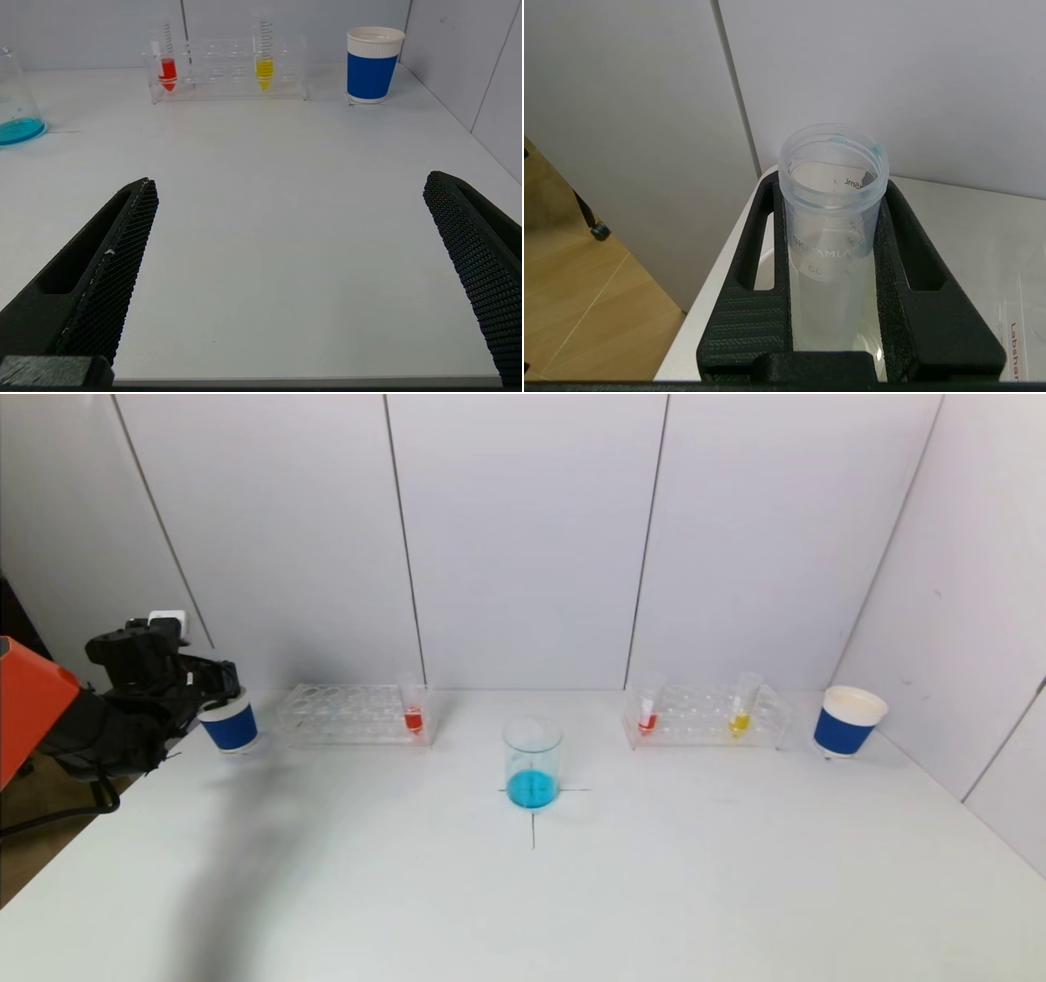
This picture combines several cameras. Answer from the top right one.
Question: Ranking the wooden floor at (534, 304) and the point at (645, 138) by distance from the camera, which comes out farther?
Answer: the wooden floor at (534, 304)

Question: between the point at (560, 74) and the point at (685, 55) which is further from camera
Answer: the point at (560, 74)

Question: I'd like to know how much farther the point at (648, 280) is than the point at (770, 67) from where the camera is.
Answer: 0.988 m

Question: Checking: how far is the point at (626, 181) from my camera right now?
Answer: 0.565 m

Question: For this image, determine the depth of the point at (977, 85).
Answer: 0.218 m

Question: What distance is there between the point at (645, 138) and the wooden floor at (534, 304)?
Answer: 1.202 m

